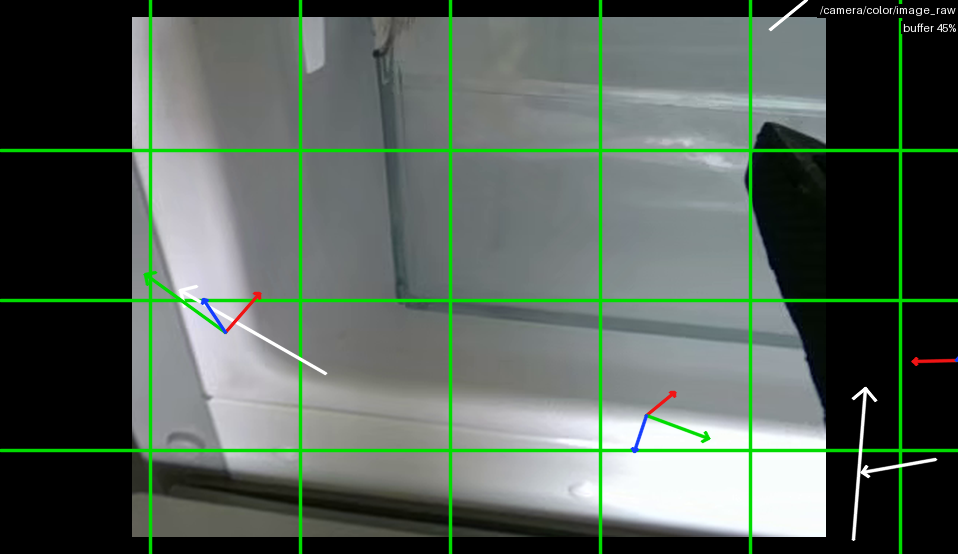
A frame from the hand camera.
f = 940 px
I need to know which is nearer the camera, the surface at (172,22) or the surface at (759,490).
the surface at (172,22)
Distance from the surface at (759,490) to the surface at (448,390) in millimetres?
approximately 83 mm
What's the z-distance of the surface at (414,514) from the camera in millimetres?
approximately 281 mm
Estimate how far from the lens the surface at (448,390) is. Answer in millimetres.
approximately 249 mm
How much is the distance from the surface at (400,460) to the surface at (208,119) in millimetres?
approximately 115 mm
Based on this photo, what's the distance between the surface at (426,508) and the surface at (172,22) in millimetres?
approximately 161 mm
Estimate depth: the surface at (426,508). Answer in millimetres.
approximately 278 mm
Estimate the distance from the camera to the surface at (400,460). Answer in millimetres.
approximately 264 mm
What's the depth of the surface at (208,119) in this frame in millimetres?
approximately 192 mm
